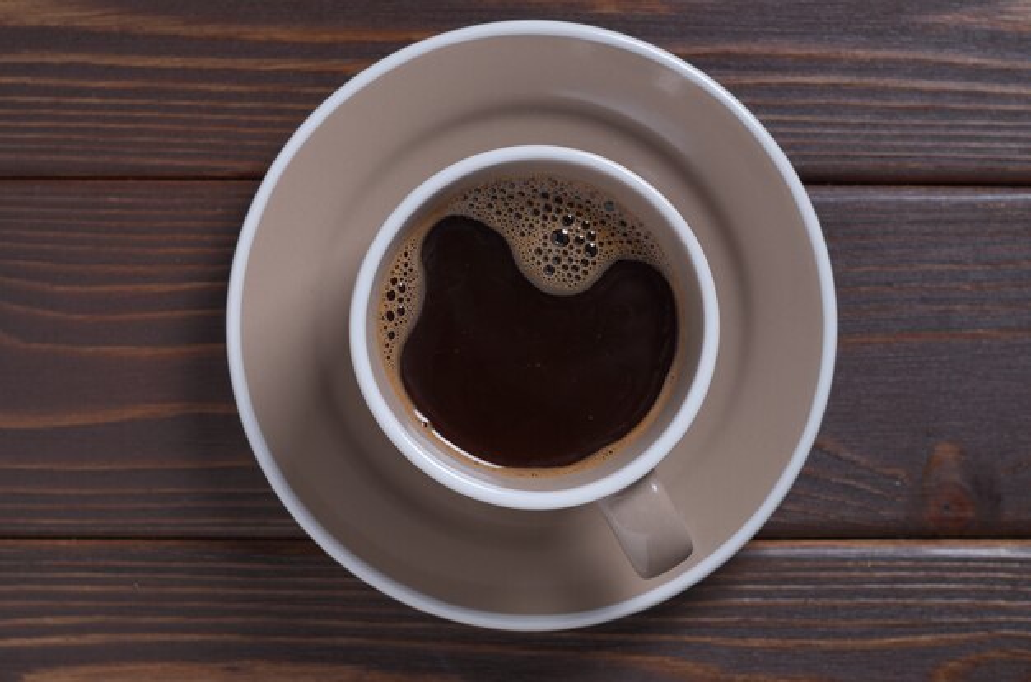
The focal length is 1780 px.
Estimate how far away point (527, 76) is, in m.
0.42
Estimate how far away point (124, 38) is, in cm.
45.0
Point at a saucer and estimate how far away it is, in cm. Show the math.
Position in the image: (460, 126)
Edges: (267, 476), (781, 155)
Size in pixels = √((781 − 267)² + (476 − 155)²) = 606 px
Real size ≈ 14.3 cm
Depth = focal length × real size ÷ size in pixels = 1780 × 14.3 ÷ 606 = 42.0 cm
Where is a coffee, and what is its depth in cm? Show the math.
Position in the image: (531, 325)
Edges: (396, 252), (662, 391)
Size in pixels = √((662 − 396)² + (391 − 252)²) = 300 px
Real size ≈ 7.2 cm
Depth = focal length × real size ÷ size in pixels = 1780 × 7.2 ÷ 300 = 42.7 cm
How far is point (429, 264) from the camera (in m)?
0.42
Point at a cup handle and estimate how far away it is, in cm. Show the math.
Position in the image: (648, 526)
Edges: (625, 488), (671, 567)
Size in pixels = √((671 − 625)² + (567 − 488)²) = 91 px
Real size ≈ 2.0 cm
Depth = focal length × real size ÷ size in pixels = 1780 × 2.0 ÷ 91 = 39.1 cm
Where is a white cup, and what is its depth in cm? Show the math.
Position in the image: (629, 462)
Edges: (455, 165), (669, 567)
Size in pixels = √((669 − 455)² + (567 − 165)²) = 455 px
Real size ≈ 10.2 cm
Depth = focal length × real size ÷ size in pixels = 1780 × 10.2 ÷ 455 = 39.9 cm
